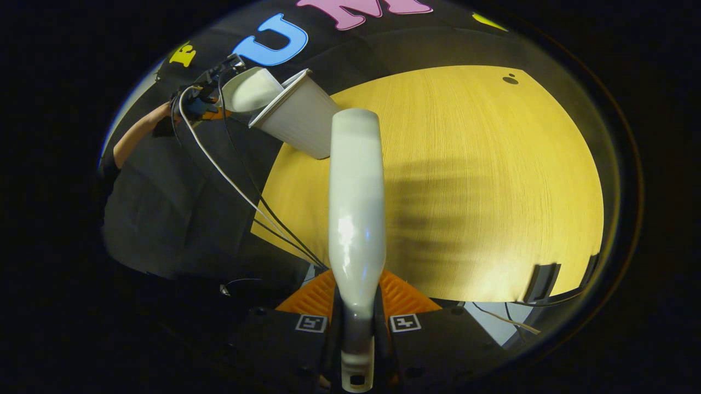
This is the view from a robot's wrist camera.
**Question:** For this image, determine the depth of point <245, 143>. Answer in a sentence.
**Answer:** Point <245, 143> sits 77.6 cm from the camera.

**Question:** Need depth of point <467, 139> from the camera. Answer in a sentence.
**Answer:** The z-distance from the camera to point <467, 139> is 27.5 cm.

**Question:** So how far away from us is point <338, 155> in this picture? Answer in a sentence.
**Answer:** The distance from the camera to point <338, 155> is 10.2 cm.

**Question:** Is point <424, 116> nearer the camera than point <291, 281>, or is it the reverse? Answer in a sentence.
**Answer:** Comparing point <424, 116> with point <291, 281>, the nearer to the camera is point <424, 116>.

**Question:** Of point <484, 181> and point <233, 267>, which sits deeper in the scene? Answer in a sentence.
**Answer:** Between point <484, 181> and point <233, 267>, the greater distance from the camera belongs to point <233, 267>.

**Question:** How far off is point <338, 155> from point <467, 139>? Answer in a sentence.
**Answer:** The distance from point <467, 139> to point <338, 155> is 31.7 cm.

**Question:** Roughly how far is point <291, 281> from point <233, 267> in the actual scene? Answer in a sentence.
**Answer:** The Euclidean distance from point <291, 281> to point <233, 267> measures 53.8 cm.

